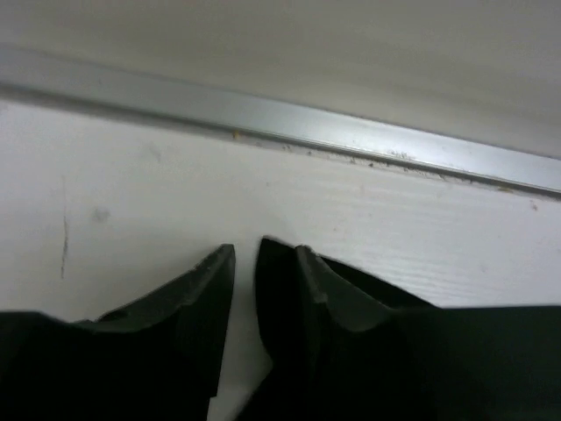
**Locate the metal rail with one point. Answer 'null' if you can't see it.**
(350,132)

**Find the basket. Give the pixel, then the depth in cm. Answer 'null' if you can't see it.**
null

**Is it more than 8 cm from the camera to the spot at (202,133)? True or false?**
True.

